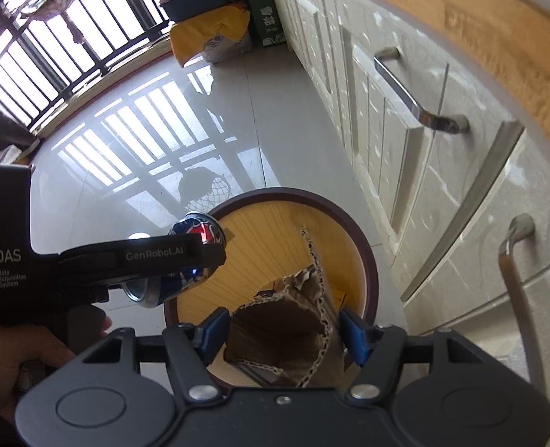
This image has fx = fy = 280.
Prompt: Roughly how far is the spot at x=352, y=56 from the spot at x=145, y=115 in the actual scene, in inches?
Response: About 41.6 inches, straight-line.

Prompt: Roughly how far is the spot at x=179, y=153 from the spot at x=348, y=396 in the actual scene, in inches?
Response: About 35.5 inches, straight-line.

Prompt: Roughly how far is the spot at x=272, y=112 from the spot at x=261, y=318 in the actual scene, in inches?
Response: About 31.0 inches, straight-line.

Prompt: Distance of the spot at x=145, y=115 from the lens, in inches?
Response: I'd say 41.9 inches.

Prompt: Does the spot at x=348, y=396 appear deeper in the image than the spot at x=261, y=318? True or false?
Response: false

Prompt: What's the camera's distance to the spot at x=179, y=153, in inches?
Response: Its depth is about 33.3 inches.

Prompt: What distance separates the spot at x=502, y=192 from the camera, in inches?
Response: Depth: 4.3 inches.

